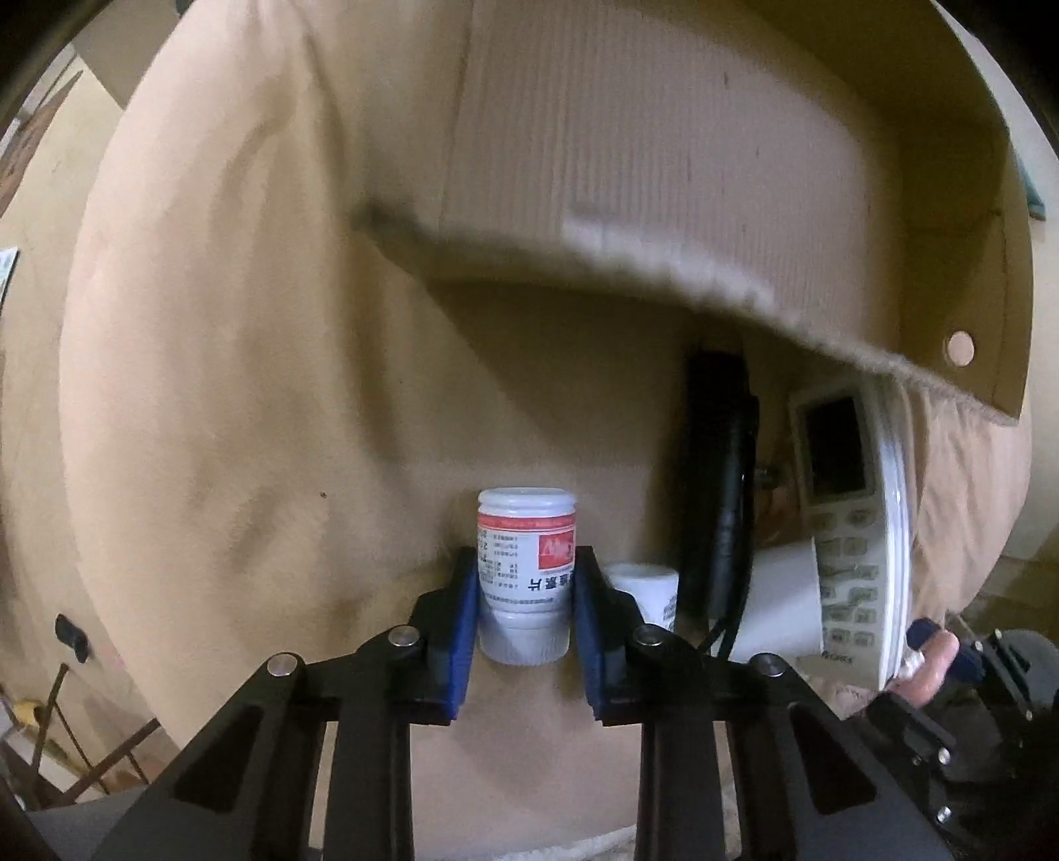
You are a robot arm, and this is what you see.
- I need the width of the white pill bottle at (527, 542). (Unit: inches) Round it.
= 1
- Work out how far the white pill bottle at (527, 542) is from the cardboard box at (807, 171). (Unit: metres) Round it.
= 0.19
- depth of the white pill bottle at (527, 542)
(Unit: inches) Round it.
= 4
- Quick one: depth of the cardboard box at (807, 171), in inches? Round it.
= 5
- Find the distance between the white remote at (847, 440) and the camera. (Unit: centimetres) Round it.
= 11
